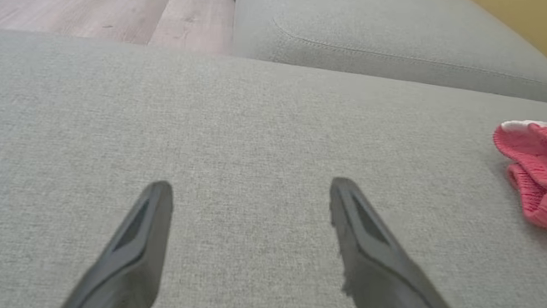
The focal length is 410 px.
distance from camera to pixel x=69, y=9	138.7 cm
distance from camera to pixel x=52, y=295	17.4 cm
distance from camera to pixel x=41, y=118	27.2 cm
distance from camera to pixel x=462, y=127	37.1 cm
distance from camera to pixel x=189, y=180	24.6 cm
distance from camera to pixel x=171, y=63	38.2 cm
